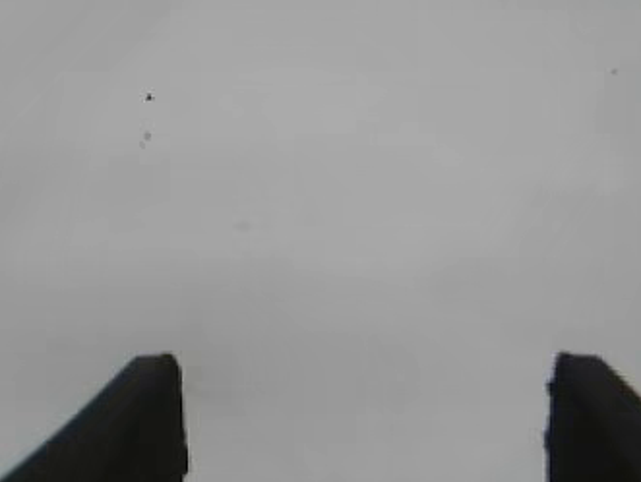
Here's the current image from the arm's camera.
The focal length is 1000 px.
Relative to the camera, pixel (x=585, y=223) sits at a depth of 0.37 m.
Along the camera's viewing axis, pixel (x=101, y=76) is 0.40 m out.
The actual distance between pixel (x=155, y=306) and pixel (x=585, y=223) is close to 0.16 m.
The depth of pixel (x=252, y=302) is 0.36 m.
